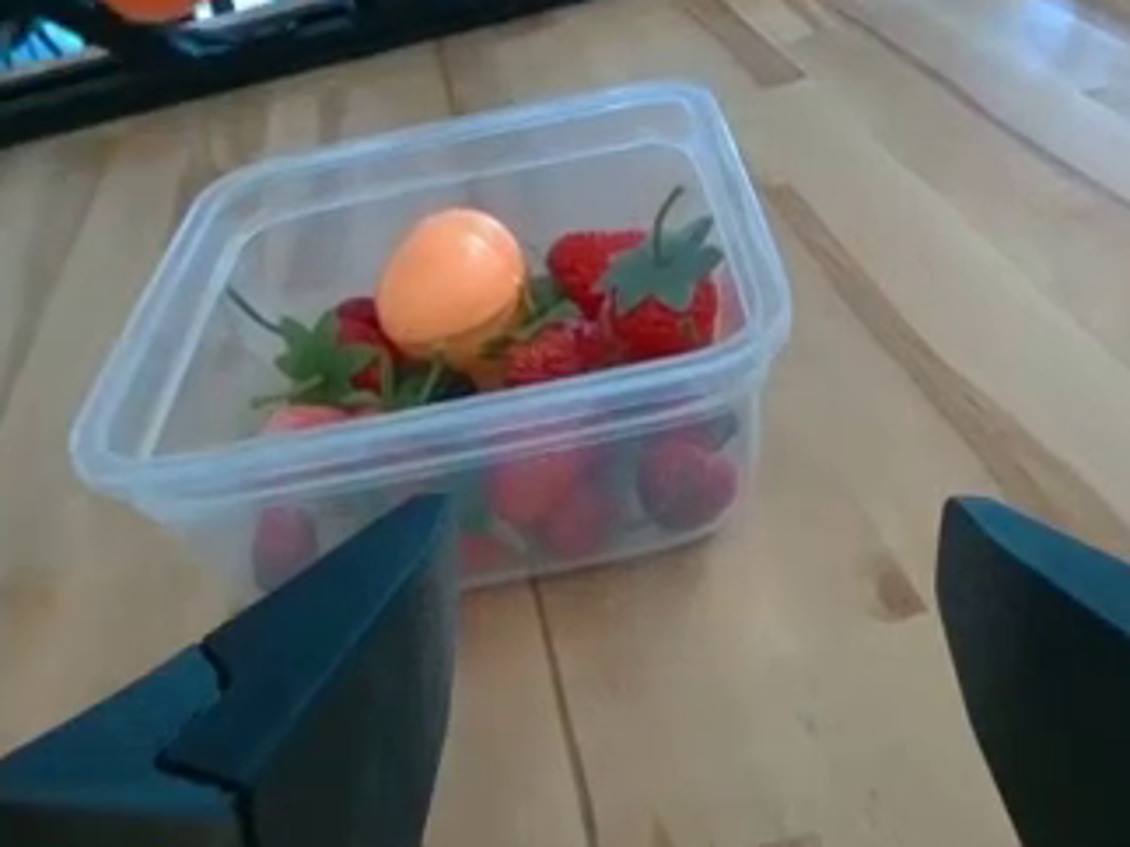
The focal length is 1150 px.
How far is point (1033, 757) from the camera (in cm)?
8.9
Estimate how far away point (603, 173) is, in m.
0.373
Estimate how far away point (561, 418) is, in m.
0.240
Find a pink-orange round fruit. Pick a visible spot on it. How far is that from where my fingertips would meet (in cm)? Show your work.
Where the fingertips would meet: at (733, 547), depth ≈ 10.9 cm
Pink-orange round fruit: at (453, 278), depth ≈ 29.9 cm
Forward = object depth - fingertip depth = 29.9 - 10.9 = 19.0 cm
Right of the fingertips ≈ -5.5 cm
Down from the fingertips ≈ -3.8 cm
Total distance = sqrt(forward^2 + right^2 + down^2) = sqrt(19.0^2 + (-5.5)^2 + (-3.8)^2) = 20.1 cm
